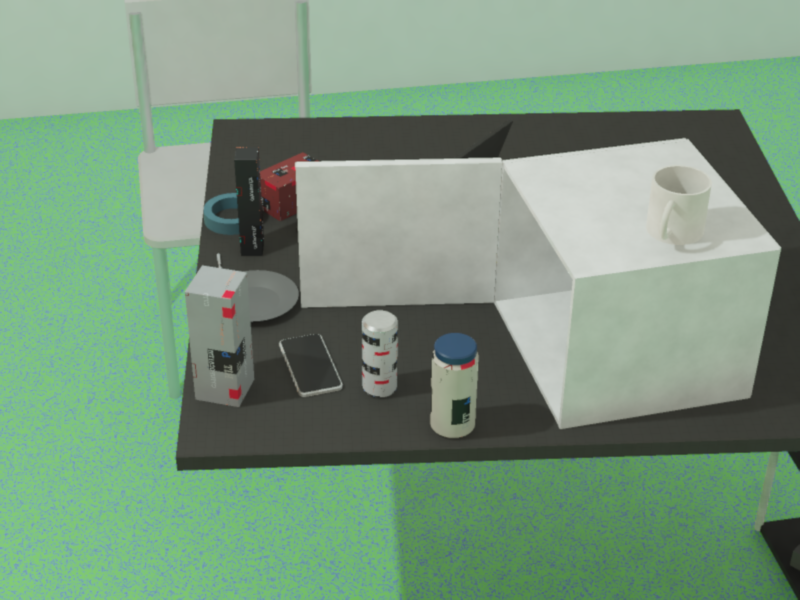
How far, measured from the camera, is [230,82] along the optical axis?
10.842ft

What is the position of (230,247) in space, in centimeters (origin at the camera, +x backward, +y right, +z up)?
(-247.3, -30.2, 9.4)

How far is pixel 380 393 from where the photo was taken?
2.126m

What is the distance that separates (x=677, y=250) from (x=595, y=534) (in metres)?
1.144

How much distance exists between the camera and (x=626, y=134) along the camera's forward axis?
282.1 centimetres

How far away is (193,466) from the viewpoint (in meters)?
2.038

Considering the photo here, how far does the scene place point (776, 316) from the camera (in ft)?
7.604

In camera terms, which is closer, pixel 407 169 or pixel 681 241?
pixel 681 241

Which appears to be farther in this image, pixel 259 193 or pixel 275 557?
pixel 275 557

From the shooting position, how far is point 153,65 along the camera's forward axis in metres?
3.243

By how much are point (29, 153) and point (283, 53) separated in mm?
1318

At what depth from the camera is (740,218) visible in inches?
80.76

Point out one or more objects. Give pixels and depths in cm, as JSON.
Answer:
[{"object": "phone", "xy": [310, 365], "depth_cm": 218.7}, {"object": "jar", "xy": [454, 385], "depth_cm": 199.7}]

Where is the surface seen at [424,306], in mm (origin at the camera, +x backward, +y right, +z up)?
(-2333, 41, -11)

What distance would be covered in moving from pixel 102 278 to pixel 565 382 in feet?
6.572

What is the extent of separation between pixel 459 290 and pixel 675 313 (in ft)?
1.429

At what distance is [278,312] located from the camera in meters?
2.292

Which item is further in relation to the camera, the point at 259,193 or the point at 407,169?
the point at 259,193
